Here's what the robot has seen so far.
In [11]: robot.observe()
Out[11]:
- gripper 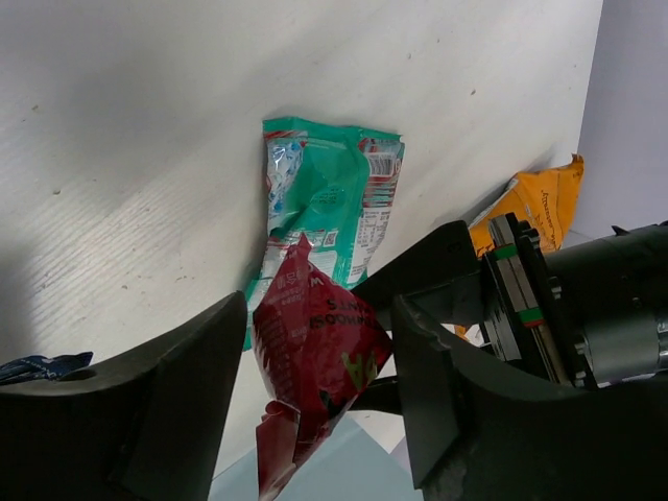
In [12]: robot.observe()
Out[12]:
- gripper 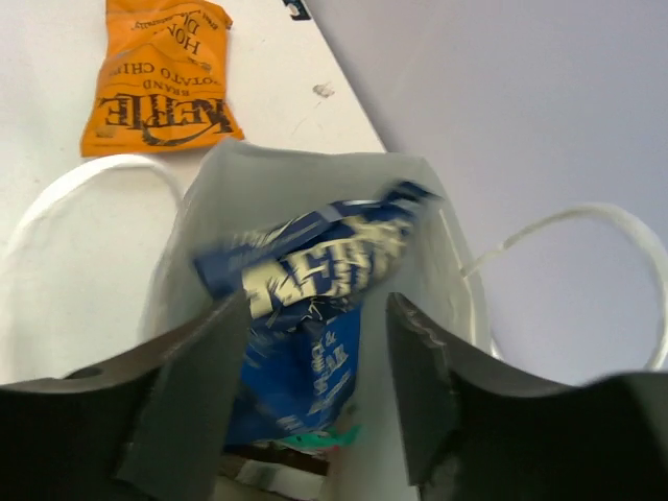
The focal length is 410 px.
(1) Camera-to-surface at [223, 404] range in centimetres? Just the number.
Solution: 11.8
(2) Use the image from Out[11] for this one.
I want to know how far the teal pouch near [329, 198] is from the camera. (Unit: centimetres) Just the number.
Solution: 27.0
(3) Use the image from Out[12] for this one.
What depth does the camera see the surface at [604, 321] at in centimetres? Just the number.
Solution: 38.9
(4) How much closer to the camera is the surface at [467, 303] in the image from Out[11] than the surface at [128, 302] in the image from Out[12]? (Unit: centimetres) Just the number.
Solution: 24.0
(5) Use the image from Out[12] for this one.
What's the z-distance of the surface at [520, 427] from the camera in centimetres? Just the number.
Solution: 4.9
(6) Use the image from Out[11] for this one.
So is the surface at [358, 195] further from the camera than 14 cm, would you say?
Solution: yes
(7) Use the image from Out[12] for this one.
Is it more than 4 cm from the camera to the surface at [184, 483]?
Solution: yes
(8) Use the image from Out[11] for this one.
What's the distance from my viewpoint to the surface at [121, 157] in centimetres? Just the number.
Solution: 20.2
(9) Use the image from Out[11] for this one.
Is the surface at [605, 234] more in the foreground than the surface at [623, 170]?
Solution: no
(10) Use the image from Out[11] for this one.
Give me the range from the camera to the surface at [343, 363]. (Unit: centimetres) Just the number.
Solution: 13.1
